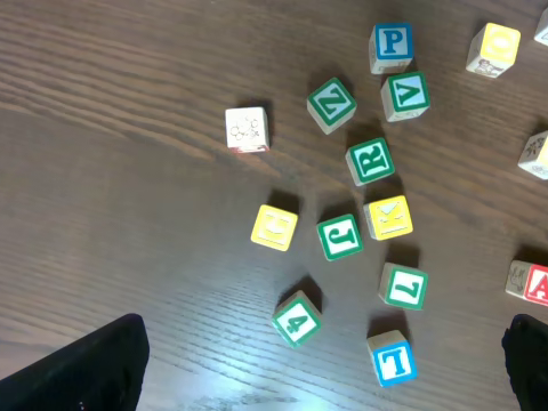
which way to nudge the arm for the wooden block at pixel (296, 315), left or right left
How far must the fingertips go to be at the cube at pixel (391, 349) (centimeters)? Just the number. 21.6
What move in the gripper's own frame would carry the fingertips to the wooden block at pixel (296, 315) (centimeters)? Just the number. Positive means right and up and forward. -2.0, -13.1, 15.0
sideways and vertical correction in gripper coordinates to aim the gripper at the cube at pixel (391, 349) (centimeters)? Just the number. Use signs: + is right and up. 5.3, -15.6
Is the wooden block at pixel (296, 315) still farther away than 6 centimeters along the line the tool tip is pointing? yes
